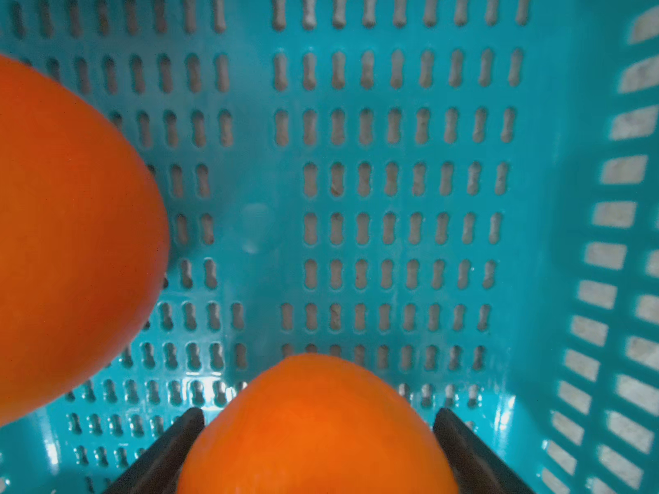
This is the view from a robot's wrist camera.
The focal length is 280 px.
wrist camera vertical offset from the tool axis to the orange at 52,230
(A) 2.7 in up (B) 2.7 in down
(A)
Could you tell me how far to the left or right the orange at 52,230 is from the fingers?
(A) 2.2 in to the right (B) 2.2 in to the left
(B)
How far is the fingertip position from the teal slotted basket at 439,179?
(A) 2.1 in (B) 3.5 in
(B)
the depth at the orange at 52,230?
(A) 3.5 in (B) 5.3 in (C) 2.3 in
(C)
